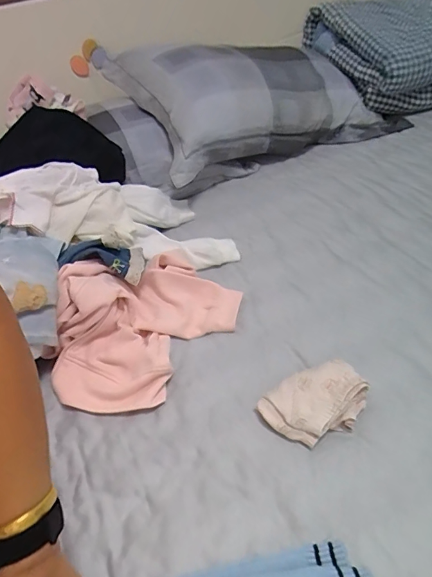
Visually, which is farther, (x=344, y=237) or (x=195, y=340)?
(x=344, y=237)

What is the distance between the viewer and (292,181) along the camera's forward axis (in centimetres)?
101.8

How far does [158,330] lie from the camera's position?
69.3 cm

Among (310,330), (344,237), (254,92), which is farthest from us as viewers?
(254,92)

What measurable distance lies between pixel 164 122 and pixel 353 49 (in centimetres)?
67.3

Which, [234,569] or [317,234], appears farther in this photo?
[317,234]

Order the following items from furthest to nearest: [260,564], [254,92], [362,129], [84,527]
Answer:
[362,129], [254,92], [84,527], [260,564]

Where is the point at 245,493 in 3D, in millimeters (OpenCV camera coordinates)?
(36, 250, 511)

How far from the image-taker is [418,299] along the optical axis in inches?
27.88

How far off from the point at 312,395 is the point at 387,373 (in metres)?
0.13

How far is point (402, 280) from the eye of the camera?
0.74 meters

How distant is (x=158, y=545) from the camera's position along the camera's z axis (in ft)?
1.58

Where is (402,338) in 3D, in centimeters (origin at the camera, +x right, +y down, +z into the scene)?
(28.7, 7.7, 64.6)

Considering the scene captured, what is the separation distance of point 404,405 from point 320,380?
114mm

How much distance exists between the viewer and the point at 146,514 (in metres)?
0.51

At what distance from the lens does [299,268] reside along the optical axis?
2.630 feet

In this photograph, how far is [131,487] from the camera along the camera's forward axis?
536mm

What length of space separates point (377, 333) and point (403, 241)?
26.0cm

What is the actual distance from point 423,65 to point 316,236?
0.72 m

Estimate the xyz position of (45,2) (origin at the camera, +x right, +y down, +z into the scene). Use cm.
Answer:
(-55.1, -92.5, 135.6)

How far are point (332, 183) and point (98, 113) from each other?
0.61 metres

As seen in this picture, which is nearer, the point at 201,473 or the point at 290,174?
the point at 201,473

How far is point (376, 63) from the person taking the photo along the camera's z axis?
114.6 cm
